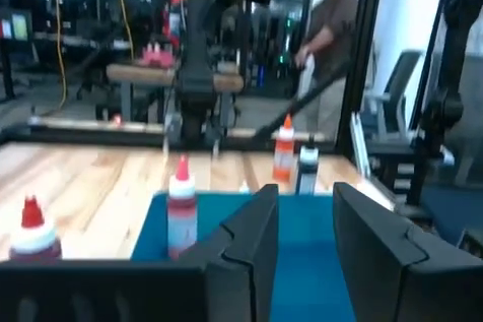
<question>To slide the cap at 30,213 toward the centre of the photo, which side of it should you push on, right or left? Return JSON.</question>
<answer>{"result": "left"}</answer>
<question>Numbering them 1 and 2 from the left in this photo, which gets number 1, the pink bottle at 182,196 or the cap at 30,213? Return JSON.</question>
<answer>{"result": "the cap"}</answer>
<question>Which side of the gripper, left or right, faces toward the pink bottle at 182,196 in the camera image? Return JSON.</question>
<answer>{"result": "left"}</answer>
